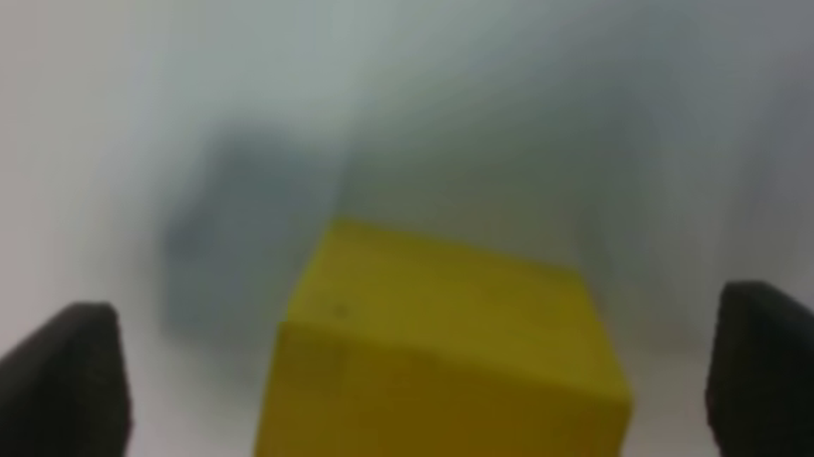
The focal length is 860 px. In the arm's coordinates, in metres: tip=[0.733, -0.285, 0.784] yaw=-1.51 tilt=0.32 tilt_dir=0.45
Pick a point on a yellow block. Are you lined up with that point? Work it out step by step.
Yellow block: pixel (423, 347)
Spot straight below the gripper: (398, 333)
Gap right in the picture ≈ 0.004 m
Gap up in the picture ≈ 0.007 m
Picture right, in the arm's axes = (cos(yaw), sin(yaw)) = (cos(-1.51), sin(-1.51)) = (0.061, -0.998)
Picture up, in the arm's axes = (-sin(yaw), cos(yaw)) = (0.998, 0.061)
Move = gap right * picture right + gap up * picture up = 0.004 * (0.061, -0.998) + 0.007 * (0.998, 0.061) = (0.007, -0.004) m
Target = tip + move = (0.733, -0.285) + (0.007, -0.004) = (0.740, -0.289) m
Distance to move = sqrt(0.007^2 + (-0.004)^2) = 0.008 m
Lined up (within 0.02 m)? 0.008 < 0.02, so yes
